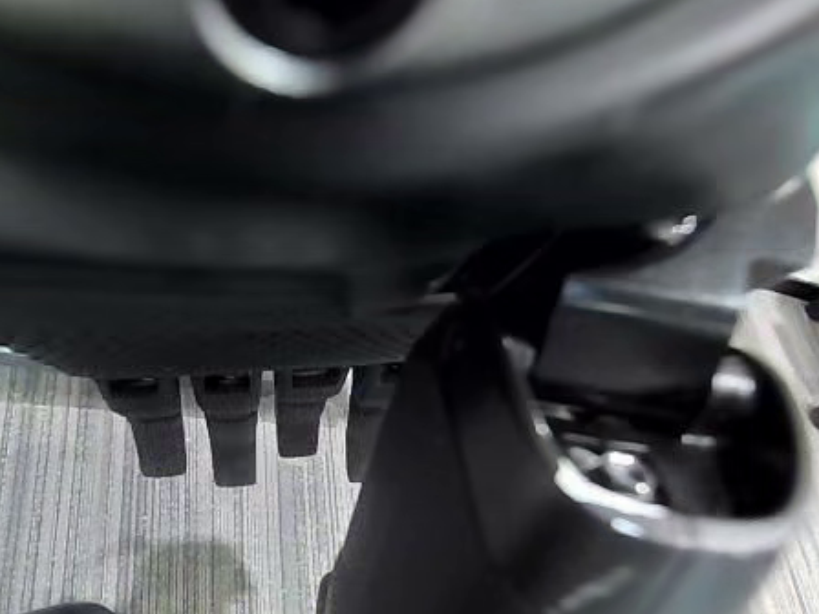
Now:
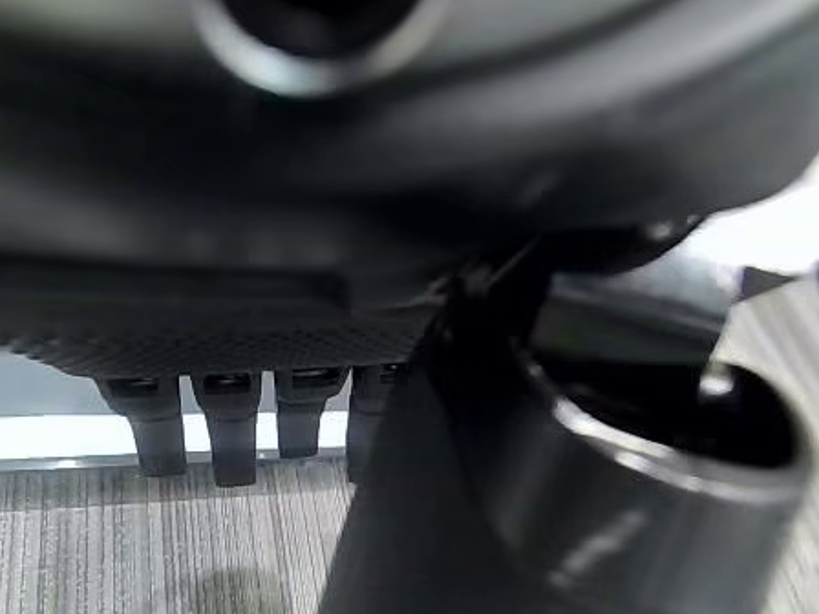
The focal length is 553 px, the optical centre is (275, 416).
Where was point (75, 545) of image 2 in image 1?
[38, 440]
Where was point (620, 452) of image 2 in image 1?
moved
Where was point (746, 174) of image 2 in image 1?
on the gripper
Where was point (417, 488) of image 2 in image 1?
on the gripper
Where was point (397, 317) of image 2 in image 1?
on the gripper
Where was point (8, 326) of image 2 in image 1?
on the gripper
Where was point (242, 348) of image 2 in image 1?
on the gripper
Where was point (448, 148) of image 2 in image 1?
on the gripper
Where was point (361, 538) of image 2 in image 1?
on the gripper
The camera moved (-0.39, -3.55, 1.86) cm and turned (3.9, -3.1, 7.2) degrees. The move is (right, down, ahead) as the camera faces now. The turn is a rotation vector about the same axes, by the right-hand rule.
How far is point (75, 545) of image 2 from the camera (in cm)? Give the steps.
In image 1: (38, 440)
Lens distortion: small
Without the rotation = (38, 440) rotated by (-3.9, 3.1, -7.2) degrees = (78, 504)
Shift in y = 504 - 545 = -41 px
Pixels from centre = 504 - 416 = 88 px
Depth = (focal length * move down - pixels from centre * move ahead) / shift = (553 * (-3.55) - 88 * 1.86) / (-41) = (-1963.15 - 163.68) / (-41) = -2126.83 / (-41) = 51.9 cm
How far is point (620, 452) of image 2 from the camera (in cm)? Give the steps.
In image 1: it moved, so can't triangulate
Depth by eye: about 5.3 cm
